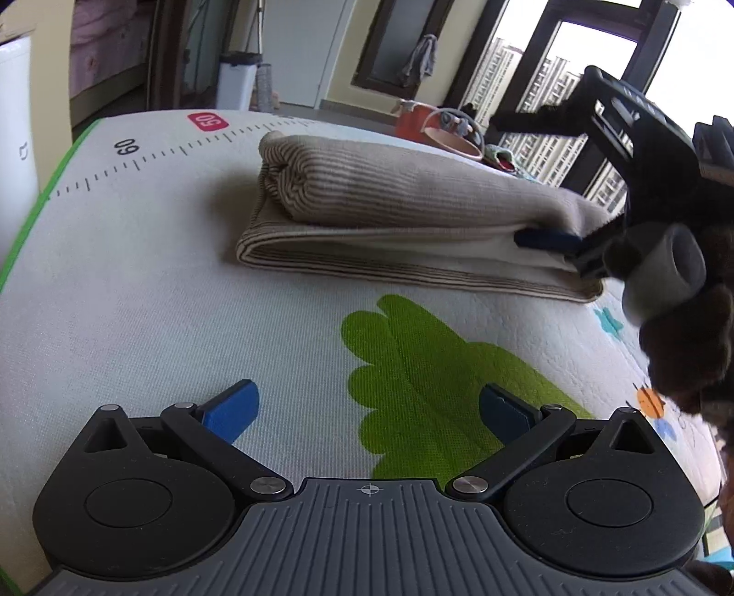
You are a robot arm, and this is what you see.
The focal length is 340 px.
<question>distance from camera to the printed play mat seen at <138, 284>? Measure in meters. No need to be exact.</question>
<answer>I'd say 0.18 m.</answer>
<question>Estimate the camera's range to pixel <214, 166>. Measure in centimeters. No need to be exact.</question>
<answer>27 cm or so.</answer>
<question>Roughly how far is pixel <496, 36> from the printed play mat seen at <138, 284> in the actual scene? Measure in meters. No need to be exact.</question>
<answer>That's roughly 2.41 m.</answer>
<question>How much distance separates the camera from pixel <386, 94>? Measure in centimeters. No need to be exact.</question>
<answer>Approximately 198 cm.</answer>
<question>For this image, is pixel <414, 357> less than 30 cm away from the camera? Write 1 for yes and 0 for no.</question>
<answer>1</answer>
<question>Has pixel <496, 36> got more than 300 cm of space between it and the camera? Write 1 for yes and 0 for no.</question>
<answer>0</answer>
